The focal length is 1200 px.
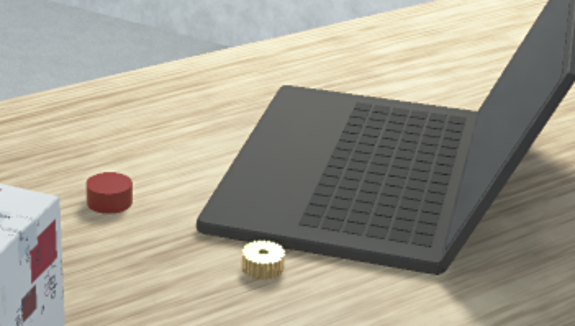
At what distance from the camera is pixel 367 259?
984 mm

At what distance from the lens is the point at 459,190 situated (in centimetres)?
107.2

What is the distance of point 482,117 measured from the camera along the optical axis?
1.179 meters

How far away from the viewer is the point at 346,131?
3.865ft

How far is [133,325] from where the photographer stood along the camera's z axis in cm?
88.9

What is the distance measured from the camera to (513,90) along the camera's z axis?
3.530ft

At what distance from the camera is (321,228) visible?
1010 mm

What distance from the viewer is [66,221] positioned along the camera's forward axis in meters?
1.019

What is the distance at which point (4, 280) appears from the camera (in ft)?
1.974
